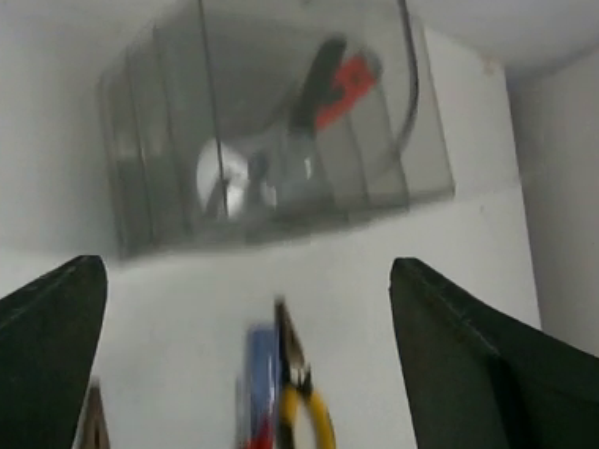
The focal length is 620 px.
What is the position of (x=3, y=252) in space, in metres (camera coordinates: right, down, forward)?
(-0.217, 0.021, 0.442)

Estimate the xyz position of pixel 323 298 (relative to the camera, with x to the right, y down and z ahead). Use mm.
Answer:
(24, 74, 628)

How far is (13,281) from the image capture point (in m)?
0.441

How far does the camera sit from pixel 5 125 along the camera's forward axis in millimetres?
462

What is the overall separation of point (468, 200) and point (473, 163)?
62mm

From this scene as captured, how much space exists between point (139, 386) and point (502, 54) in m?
0.732

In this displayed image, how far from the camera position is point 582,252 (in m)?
0.915

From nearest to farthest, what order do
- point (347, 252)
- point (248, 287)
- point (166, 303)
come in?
point (166, 303) < point (248, 287) < point (347, 252)

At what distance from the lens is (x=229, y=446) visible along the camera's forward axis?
0.524 m

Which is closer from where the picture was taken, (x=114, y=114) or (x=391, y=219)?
(x=114, y=114)

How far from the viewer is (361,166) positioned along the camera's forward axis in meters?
0.500

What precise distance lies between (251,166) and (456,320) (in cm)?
32.7

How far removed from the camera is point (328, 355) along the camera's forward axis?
2.020ft

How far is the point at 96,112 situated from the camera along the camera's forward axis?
0.515 m

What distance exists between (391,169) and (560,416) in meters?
0.462

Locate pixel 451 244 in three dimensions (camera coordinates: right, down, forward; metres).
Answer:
(0.190, 0.025, 0.786)

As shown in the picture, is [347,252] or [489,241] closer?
[347,252]

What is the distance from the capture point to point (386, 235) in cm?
71.3

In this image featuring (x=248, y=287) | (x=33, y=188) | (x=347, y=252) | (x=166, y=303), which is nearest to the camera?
(x=33, y=188)

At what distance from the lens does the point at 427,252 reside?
75.2 centimetres

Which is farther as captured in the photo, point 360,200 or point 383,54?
point 383,54

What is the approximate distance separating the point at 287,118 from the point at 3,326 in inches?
14.88

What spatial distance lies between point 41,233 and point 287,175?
0.638 ft
